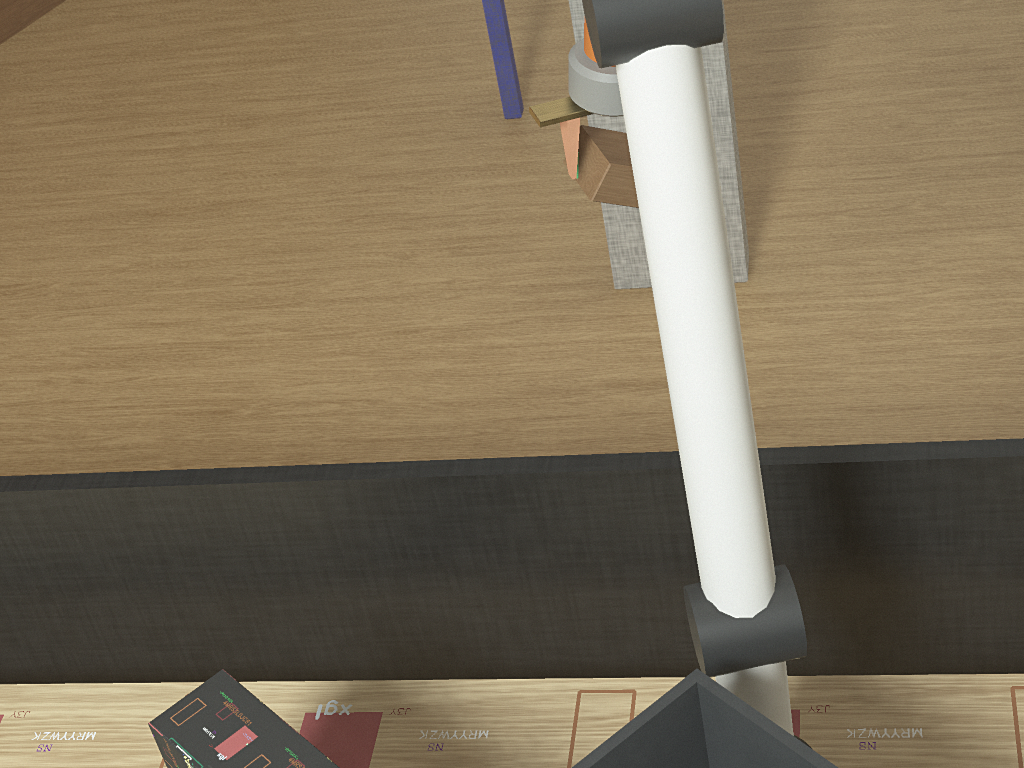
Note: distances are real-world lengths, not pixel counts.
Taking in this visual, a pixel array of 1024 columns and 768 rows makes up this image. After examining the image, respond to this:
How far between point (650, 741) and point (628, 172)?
49.7 centimetres

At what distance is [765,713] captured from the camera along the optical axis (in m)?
1.183

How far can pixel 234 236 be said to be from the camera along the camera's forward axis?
3204 mm

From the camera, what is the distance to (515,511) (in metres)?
1.407

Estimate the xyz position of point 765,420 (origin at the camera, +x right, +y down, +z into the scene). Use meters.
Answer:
(0.365, 0.053, 2.558)

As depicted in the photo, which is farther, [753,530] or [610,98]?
[610,98]

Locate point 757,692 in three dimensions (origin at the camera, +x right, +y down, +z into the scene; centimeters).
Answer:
(16.2, 20.3, 116.9)

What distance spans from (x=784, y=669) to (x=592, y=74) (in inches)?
18.21

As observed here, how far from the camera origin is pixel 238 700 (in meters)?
1.166

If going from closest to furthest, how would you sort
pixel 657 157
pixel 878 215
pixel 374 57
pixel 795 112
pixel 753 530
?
pixel 657 157 < pixel 753 530 < pixel 878 215 < pixel 795 112 < pixel 374 57

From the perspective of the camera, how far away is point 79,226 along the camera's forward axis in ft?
10.909

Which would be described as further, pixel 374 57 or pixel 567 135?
pixel 374 57

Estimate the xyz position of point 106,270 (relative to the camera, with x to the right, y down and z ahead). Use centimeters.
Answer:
(-72.8, -20.4, 318.5)

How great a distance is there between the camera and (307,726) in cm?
140.4

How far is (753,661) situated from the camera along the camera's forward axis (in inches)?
44.98

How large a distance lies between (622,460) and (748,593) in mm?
269

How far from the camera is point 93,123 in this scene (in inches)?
143.62

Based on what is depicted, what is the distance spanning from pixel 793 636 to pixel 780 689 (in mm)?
62

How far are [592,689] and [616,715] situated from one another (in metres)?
0.034

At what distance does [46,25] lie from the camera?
407.4 centimetres

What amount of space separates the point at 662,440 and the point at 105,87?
1.771 m

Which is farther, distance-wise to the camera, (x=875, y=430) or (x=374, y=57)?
(x=374, y=57)

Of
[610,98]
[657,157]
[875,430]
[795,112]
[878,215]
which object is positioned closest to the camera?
[657,157]
